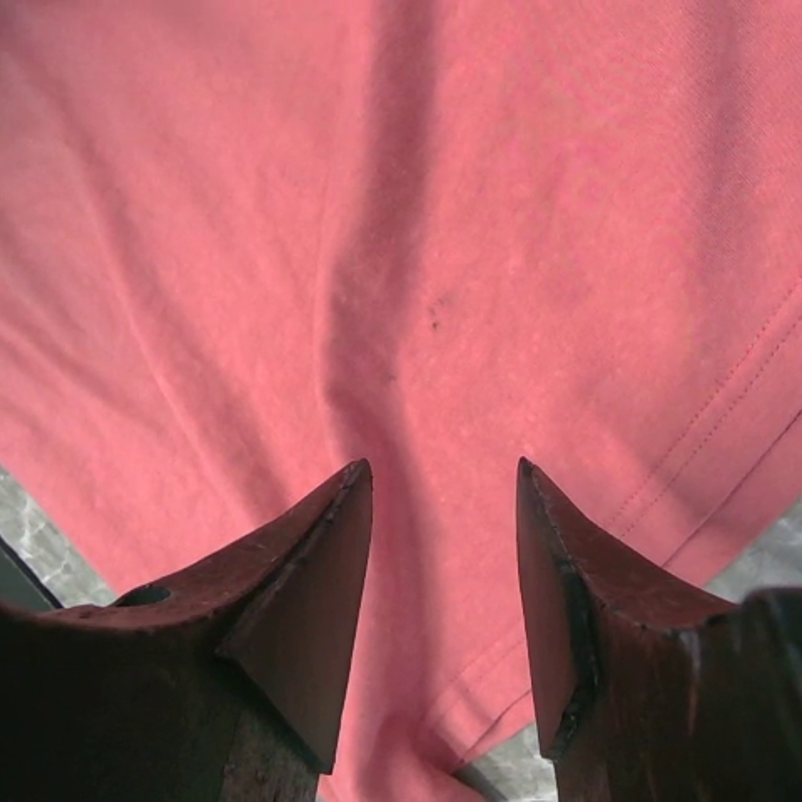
lateral correction for the stitched hem located at column 786, row 318 = right
forward TCP travel left to the stitched hem located at column 786, row 318 (mm) = 43
